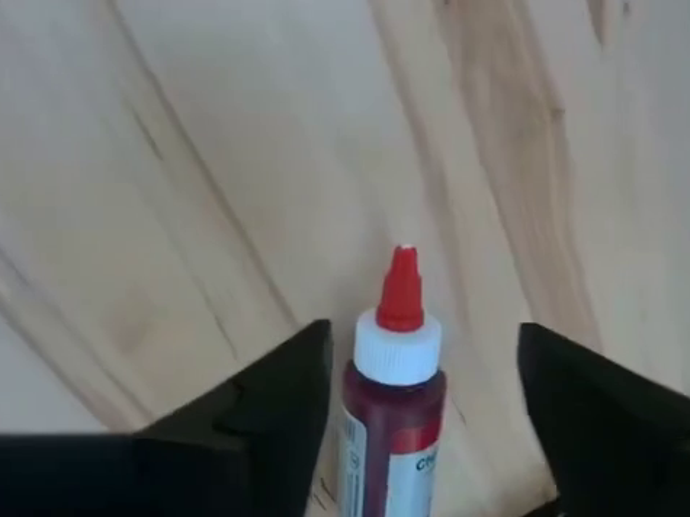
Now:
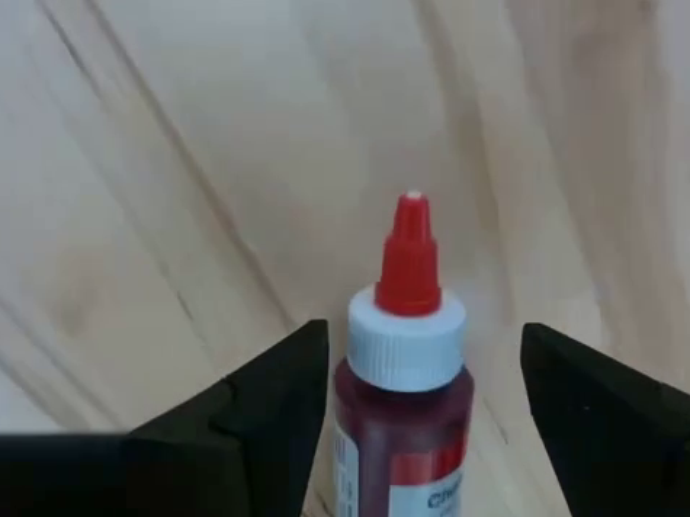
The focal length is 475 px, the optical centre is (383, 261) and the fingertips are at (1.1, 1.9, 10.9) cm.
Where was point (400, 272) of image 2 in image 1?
[396, 301]
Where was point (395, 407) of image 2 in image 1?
[393, 396]
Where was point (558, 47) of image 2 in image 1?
[500, 137]
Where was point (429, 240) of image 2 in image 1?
[416, 277]
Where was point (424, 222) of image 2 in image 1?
[413, 265]
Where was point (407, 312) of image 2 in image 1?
[400, 329]
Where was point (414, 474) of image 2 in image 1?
[407, 444]
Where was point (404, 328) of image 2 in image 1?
[398, 340]
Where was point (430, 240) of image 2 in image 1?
[417, 277]
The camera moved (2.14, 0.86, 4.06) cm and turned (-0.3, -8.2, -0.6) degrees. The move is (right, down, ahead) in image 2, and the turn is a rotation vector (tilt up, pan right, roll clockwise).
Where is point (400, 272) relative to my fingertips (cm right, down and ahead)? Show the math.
Match in image 1: (396, 301)
Lens distortion: small
Without the rotation = (396, 301) rotated by (0.3, 8.2, 0.6) degrees = (464, 300)
Shift in x = 464 − 400 = 64 px
Pixels from centre = 464 − 383 = 81 px
Depth = (focal length × move right − pixels from centre × move ahead) / shift = (475 × 2.14 − 81 × 4.06) / 64 = (1016.5 − 328.86) / 64 = 687.64 / 64 = 10.7 cm
Right of the camera = (x − centre x) × depth / focal length = (400 − 383) × 10.7 / 475 = 0.4 cm
Down from the camera = (y − centre y) × depth / focal length = (272 − 261) × 10.7 / 475 = 0.2 cm
Offset = (right, down, depth) − fingertips = (0.4, 0.2, 10.7) − (1.1, 1.9, 10.9) = (-0.7, -1.7, -0.2) cm
Between the fingers? maybe
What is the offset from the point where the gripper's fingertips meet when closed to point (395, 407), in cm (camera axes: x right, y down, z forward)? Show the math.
Match in image 1: (393, 396)
Lens distortion: small
Without the rotation = (393, 396) rotated by (0.3, 8.2, 0.6) degrees = (460, 396)
Shift in x = 460 − 395 = 65 px
Pixels from centre = 460 − 383 = 77 px
Depth = (focal length × move right − pixels from centre × move ahead) / shift = (475 × 2.14 − 77 × 4.06) / 65 = (1016.5 − 312.62) / 65 = 703.88 / 65 = 10.8 cm
Right of the camera = (x − centre x) × depth / focal length = (395 − 383) × 10.8 / 475 = 0.3 cm
Down from the camera = (y − centre y) × depth / focal length = (407 − 261) × 10.8 / 475 = 3.3 cm
Offset = (right, down, depth) − fingertips = (0.3, 3.3, 10.8) − (1.1, 1.9, 10.9) = (-0.8, 1.4, -0.1) cm
Between the fingers? maybe
